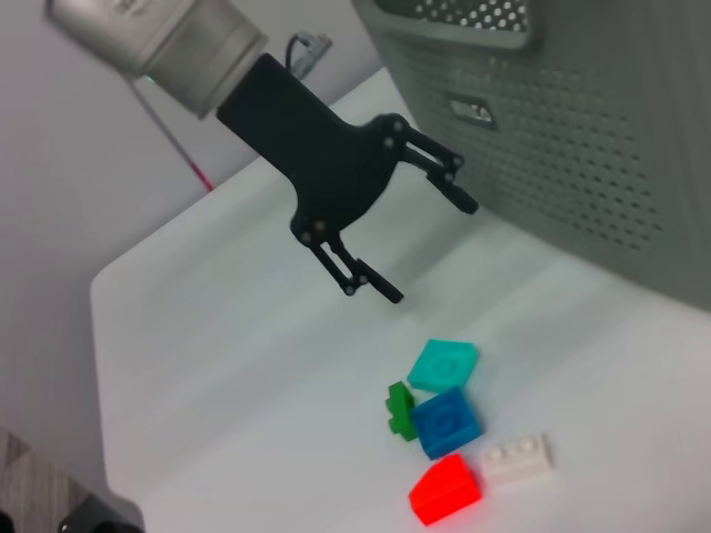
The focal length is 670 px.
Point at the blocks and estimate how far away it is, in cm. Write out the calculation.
Location: (443, 362)
Opposite edges: (416, 358), (471, 373)
Span in pixels = √((471 - 416)² + (373 - 358)²) = 57 px
Actual span ≈ 3.5 cm
Distance from the camera = focal length × actual span / span in pixels = 670 × 3.5 / 57 = 41.1 cm
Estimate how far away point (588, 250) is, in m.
0.391
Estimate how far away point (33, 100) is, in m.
0.724
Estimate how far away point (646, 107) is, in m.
0.263
